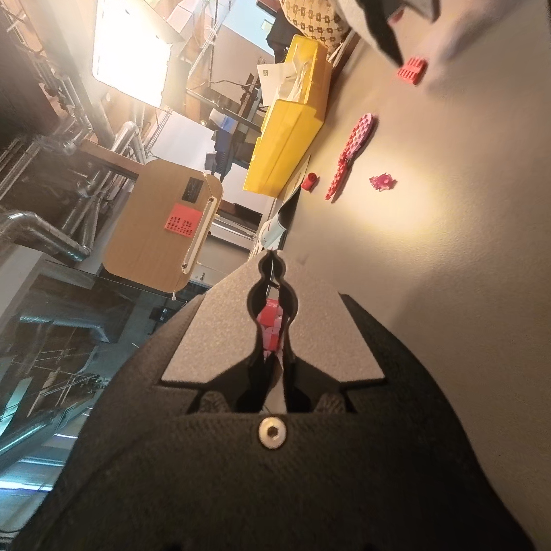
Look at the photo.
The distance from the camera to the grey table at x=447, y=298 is 103mm.
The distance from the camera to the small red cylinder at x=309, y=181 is 361mm.
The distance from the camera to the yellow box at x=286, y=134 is 486mm.
